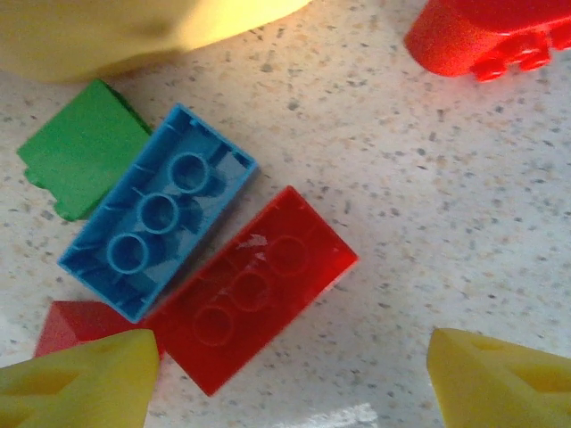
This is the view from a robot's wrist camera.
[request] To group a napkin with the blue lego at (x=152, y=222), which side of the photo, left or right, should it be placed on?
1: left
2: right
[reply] 1
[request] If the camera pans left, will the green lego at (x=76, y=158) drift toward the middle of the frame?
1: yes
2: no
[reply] 1
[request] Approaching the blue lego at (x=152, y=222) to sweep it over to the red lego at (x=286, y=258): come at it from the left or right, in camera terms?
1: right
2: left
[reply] 2
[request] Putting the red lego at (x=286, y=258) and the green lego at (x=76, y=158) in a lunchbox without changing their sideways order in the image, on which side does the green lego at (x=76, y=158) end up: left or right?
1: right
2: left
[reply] 2
